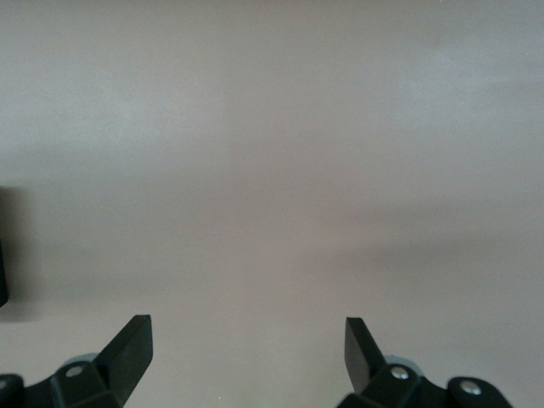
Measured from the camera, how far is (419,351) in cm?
63.3

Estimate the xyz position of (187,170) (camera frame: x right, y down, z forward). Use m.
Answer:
(-0.149, -0.060, 0.565)

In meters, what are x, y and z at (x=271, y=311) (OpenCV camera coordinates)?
(-0.005, 0.198, 0.613)

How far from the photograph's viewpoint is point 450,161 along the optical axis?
1.874ft

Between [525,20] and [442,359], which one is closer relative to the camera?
[525,20]

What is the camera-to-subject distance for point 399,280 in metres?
0.608

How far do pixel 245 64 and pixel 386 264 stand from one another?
429mm

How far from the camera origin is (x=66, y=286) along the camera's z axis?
0.597m

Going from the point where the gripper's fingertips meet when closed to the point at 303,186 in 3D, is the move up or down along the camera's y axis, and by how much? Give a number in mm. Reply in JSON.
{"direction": "up", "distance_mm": 92}

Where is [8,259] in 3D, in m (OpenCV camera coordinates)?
(-0.477, 0.098, 0.586)

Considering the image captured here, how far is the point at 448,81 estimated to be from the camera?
547 millimetres

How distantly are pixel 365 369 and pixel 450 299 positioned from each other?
595 mm

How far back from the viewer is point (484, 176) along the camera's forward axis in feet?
1.893

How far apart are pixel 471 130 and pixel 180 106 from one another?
0.497 metres

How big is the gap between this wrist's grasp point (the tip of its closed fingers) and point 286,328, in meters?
0.489

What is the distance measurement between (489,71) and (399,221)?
290 millimetres

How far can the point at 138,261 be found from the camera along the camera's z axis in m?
0.592

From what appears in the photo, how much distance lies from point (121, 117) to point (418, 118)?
0.501 m

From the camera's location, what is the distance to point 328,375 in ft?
2.097

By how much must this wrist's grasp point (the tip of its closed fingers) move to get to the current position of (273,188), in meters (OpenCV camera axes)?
(0.009, -0.089, 0.409)

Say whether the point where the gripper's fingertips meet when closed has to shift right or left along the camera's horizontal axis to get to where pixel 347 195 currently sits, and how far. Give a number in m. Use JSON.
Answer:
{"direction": "right", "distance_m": 0.139}

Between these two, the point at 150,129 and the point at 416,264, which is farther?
the point at 416,264

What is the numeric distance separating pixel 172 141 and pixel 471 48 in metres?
0.520

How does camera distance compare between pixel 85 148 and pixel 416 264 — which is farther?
pixel 416 264

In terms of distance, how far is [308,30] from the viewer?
529 millimetres
